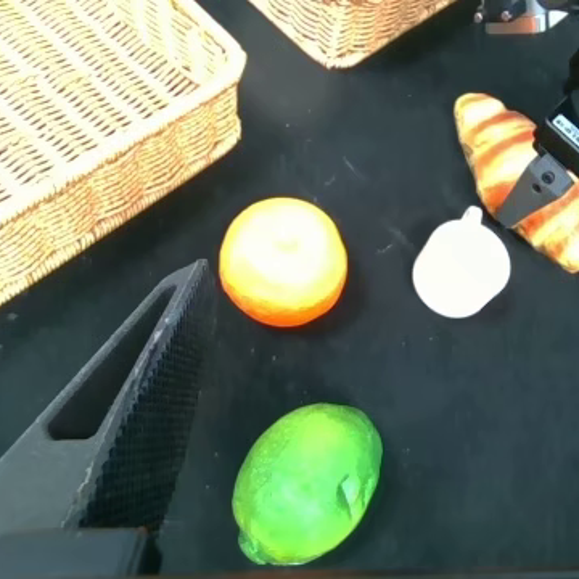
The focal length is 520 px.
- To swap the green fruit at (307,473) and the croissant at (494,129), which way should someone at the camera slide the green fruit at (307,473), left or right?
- right
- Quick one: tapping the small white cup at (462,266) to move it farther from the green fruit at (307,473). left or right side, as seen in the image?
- left
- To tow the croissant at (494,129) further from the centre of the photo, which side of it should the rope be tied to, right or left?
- right
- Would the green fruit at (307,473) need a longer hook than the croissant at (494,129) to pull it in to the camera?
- no
